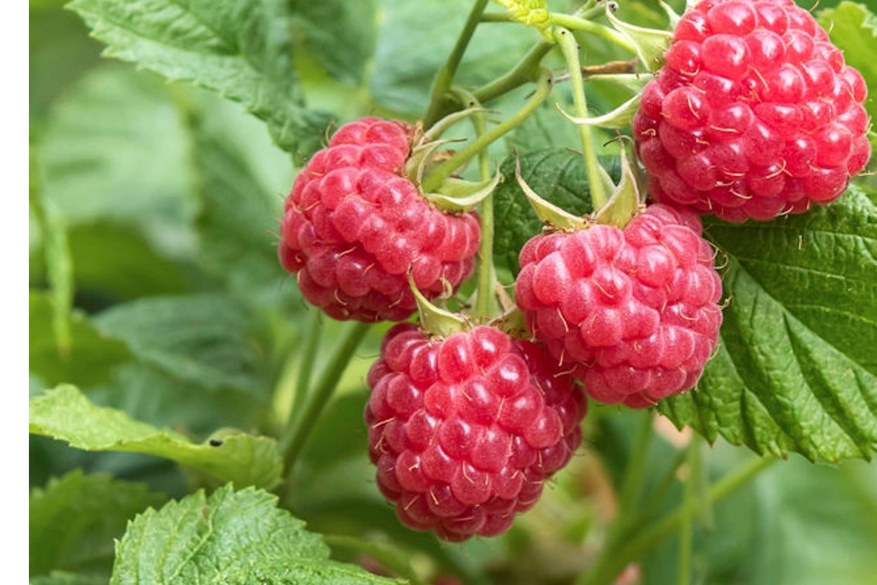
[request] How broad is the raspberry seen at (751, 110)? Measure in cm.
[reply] 2.1 cm
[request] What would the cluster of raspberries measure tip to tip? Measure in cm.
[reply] 5.4 cm
